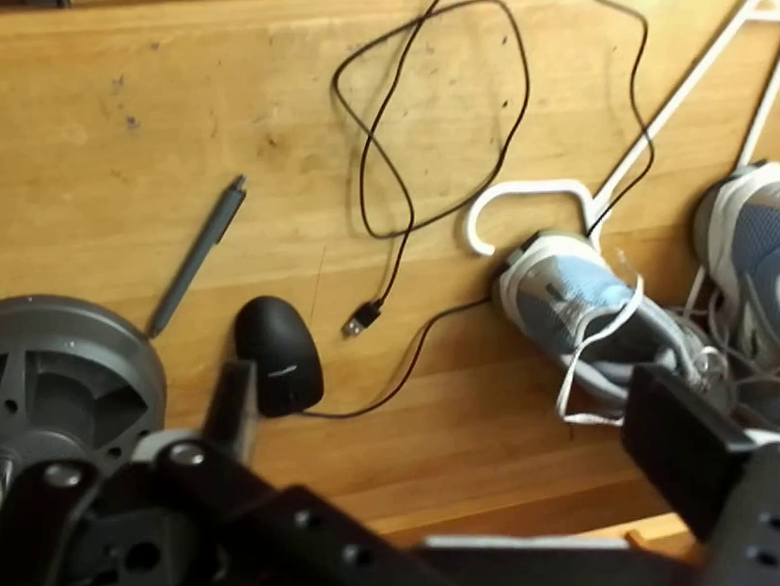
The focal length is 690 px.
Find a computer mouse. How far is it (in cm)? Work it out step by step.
Location: (278, 352)
Endpoints: (251, 299), (304, 411)
Apparent size = sqrt((304 - 251)^2 + (411 - 299)^2) = 124 px
True size: about 10.2 cm
Distance from the camera = focal length * true size / apparent size = 690 * 10.2 / 124 = 56.8 cm
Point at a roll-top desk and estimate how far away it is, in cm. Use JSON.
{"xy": [49, 179], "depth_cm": 44.9}
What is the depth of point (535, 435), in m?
0.660
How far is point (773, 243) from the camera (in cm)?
51.1
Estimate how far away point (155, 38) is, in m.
0.425
